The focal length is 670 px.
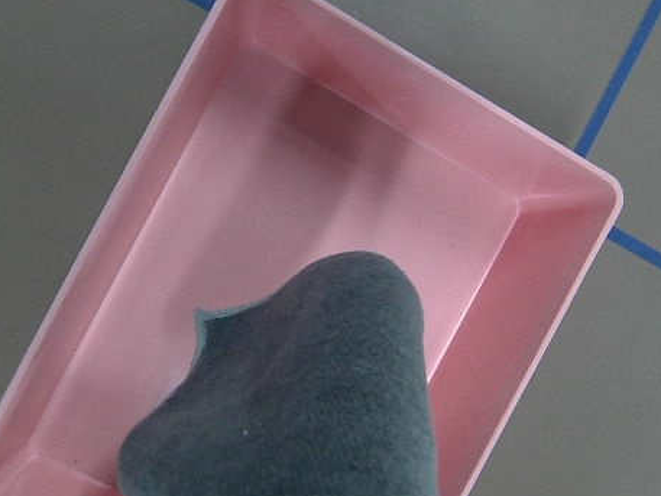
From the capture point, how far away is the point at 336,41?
1.255 feet

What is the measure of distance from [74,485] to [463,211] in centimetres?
31.7

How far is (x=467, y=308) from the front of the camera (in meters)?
0.472

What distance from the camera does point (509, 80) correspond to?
0.475 metres

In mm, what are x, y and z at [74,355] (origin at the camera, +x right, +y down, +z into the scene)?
(-166, 69, 425)

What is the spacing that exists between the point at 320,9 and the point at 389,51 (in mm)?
42

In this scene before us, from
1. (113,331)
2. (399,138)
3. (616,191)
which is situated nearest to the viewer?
(616,191)

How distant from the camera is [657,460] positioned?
501 millimetres

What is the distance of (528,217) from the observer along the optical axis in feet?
1.528

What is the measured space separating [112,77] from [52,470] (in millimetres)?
256

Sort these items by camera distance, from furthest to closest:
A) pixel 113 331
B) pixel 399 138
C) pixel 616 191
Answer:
pixel 399 138
pixel 113 331
pixel 616 191

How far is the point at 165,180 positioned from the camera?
42.7 centimetres

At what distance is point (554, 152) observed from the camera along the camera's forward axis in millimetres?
381

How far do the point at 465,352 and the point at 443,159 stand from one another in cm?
13.2

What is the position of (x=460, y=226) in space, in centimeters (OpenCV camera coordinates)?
(9.0, -1.5, 47.0)

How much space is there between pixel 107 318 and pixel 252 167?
0.137m

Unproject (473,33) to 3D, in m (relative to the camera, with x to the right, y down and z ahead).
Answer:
(0.098, -0.146, 0.470)

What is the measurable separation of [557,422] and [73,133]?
0.391m

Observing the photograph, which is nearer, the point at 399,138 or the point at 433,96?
the point at 433,96

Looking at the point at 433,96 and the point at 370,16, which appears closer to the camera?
the point at 433,96

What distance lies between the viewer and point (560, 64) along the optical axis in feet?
1.579

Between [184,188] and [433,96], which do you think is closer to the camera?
[433,96]

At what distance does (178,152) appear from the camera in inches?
16.63
